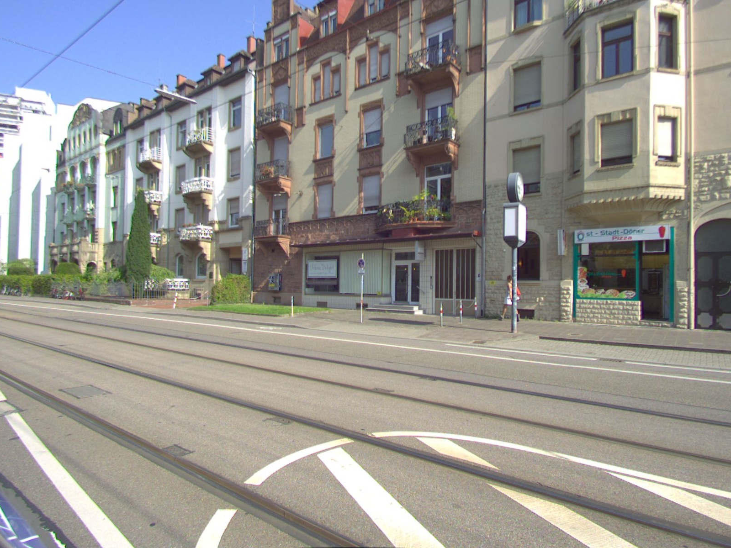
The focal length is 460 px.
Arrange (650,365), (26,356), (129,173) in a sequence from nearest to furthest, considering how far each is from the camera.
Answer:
(26,356) < (650,365) < (129,173)

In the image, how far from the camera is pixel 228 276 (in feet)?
109

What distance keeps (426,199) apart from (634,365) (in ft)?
45.8

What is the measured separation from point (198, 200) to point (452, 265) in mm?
21662

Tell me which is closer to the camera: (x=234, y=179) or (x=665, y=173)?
(x=665, y=173)

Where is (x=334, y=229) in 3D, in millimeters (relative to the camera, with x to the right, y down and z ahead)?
(-1781, -2487, 25763)

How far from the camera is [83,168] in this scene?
49.7 metres

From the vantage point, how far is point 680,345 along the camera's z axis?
1235 centimetres

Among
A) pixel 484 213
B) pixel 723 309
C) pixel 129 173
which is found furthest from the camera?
pixel 129 173

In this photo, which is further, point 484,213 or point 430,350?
point 484,213

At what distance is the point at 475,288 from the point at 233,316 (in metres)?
11.3

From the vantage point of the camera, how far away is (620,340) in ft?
42.9

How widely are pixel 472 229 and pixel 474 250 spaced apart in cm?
91

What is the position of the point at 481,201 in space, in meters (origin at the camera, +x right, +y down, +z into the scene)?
(5.11, -3.11, 20.29)

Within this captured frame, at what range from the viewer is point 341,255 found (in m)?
25.4

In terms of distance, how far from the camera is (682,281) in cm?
1555

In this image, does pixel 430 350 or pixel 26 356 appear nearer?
pixel 26 356

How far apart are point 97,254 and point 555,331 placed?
45385 millimetres

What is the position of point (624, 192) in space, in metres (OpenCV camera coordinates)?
(8.88, -2.72, 15.88)

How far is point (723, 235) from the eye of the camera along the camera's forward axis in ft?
49.9

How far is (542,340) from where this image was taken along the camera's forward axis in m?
14.0

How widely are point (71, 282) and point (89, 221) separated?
10089 mm

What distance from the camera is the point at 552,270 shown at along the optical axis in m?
18.3
